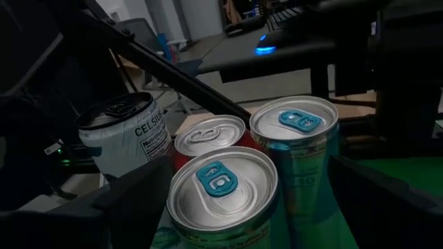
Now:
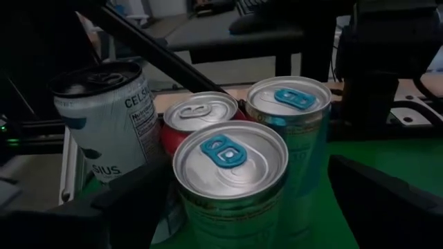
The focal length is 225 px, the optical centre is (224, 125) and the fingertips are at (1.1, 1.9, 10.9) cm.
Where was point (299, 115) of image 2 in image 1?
[301, 138]
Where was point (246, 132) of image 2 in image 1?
[242, 158]
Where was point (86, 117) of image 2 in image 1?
[101, 146]
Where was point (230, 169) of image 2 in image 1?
[220, 198]
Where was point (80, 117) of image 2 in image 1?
[97, 146]
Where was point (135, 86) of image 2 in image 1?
[145, 115]
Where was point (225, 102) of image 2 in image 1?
[235, 124]
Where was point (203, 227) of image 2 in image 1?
out of view
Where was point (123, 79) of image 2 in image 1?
[136, 109]
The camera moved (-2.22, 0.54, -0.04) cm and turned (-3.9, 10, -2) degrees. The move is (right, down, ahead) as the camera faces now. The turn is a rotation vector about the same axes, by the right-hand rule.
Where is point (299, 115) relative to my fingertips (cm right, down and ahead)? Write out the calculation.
Same point in image 1: (301, 138)
Lens distortion: small
With the camera's turn undone = (301, 138) rotated by (3.9, -10, 2) degrees = (259, 124)
Disparity in x = 259 - 299 = -40 px
Pixels from centre = 259 - 224 = 35 px
Depth = (focal length * move right - pixels from centre * move ahead) / disparity = (225 * (-2.22) - 35 * (-0.04)) / (-40) = (-499.5 - (-1.4)) / (-40) = -498.1 / (-40) = 12.5 cm
Right of the camera = (x - centre x) * depth / focal length = (299 - 224) * 12.5 / 225 = 4.2 cm
Down from the camera = (y - centre y) * depth / focal length = (115 - 125) * 12.5 / 225 = -0.6 cm
Offset = (right, down, depth) - fingertips = (4.2, -0.6, 12.5) - (1.1, 1.9, 10.9) = (3.1, -2.5, 1.6) cm
Between the fingers? no
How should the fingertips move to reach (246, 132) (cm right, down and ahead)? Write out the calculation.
Same point in image 1: (242, 158)
Lens distortion: small
With the camera's turn undone = (242, 158) rotated by (3.9, -10, 2) degrees = (202, 142)
Disparity in x = 202 - 246 = -44 px
Pixels from centre = 202 - 224 = -22 px
Depth = (focal length * move right - pixels from centre * move ahead) / disparity = (225 * (-2.22) - (-22) * (-0.04)) / (-44) = (-499.5 - 0.88) / (-44) = -500.38 / (-44) = 11.4 cm
Right of the camera = (x - centre x) * depth / focal length = (246 - 224) * 11.4 / 225 = 1.1 cm
Down from the camera = (y - centre y) * depth / focal length = (132 - 125) * 11.4 / 225 = 0.4 cm
Offset = (right, down, depth) - fingertips = (1.1, 0.4, 11.4) - (1.1, 1.9, 10.9) = (0.0, -1.5, 0.5) cm
Between the fingers? maybe
